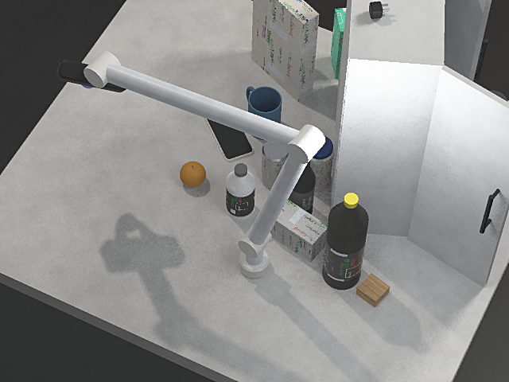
**Measure how far the charger at pixel [377, 9] and the bottle at pixel [345, 243] are from each other. Report lengths in m. Leave out the unit.**
0.54

**Say the depth of the box at pixel [300, 231]. Report lengths in m. Leave out the unit.**
3.39

**Find the depth of point [77, 52]. Report lengths in m. Leave out the unit.**
4.54

**Would the phone at pixel [230, 141] be farther from the viewpoint than point [458, 138]?**
Yes.

**Check whether the charger at pixel [377, 9] lies at a greater depth than point [242, 57].**
No.

**please estimate depth for the bottle at pixel [345, 243]
Report lengths in m. Leave out the unit.**
3.24

